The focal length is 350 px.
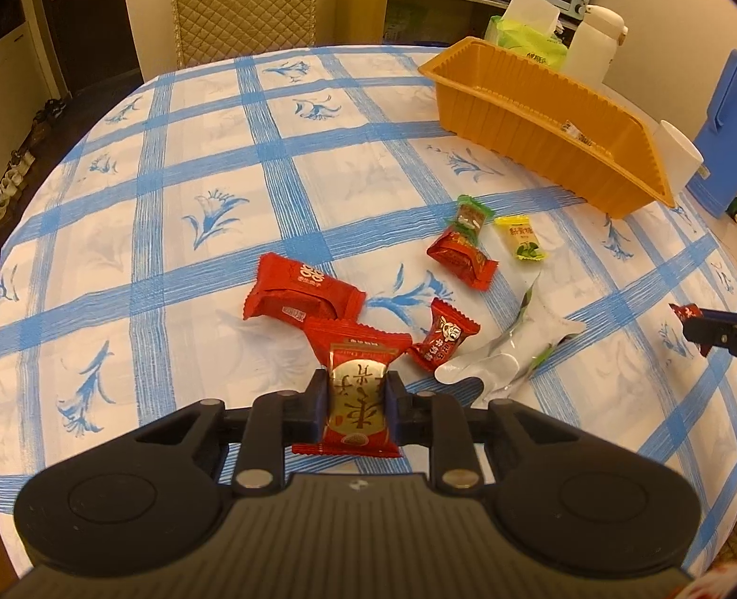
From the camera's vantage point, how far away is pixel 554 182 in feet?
0.996

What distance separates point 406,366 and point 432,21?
4.656 ft

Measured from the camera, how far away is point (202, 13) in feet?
2.133

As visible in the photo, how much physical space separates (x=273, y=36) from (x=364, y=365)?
42.49 inches

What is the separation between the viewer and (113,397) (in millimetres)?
163

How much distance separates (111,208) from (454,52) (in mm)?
379

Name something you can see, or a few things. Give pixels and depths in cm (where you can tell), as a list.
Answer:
- red-gold candy (355,404): 13.9 cm
- packet (575,131)

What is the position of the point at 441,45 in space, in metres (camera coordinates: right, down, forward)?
(0.278, -0.929, 1.027)

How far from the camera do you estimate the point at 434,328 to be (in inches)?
7.59

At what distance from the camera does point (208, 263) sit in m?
0.217

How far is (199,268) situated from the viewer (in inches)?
8.42

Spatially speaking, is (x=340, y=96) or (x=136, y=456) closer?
(x=136, y=456)

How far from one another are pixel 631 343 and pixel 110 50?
3.220 meters

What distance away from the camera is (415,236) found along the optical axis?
245 millimetres

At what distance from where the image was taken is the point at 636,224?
11.67 inches

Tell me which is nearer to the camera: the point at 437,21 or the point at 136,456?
the point at 136,456

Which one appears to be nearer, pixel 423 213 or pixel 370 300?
pixel 370 300

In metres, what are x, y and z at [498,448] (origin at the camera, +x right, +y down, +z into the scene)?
(0.033, 0.038, 0.079)
